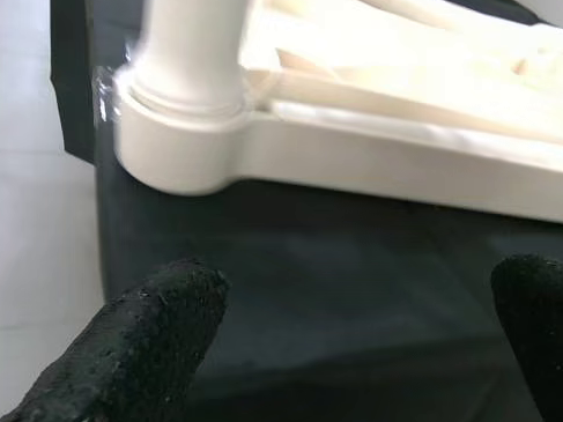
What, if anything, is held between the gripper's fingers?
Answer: Nothing; the space between them is empty.
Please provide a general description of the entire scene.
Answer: A cream-coloured frame with a rounded corner and an upright cylindrical post rests on a dark surface, with more pale pieces behind its front rail. Two black, rough-textured gripper fingers enter from the lower left and lower right. A pale grey area is visible along the left side.
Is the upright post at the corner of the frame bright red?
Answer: No, it is cream or off-white.
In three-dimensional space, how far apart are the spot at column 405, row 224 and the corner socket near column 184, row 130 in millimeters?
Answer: 139 millimeters
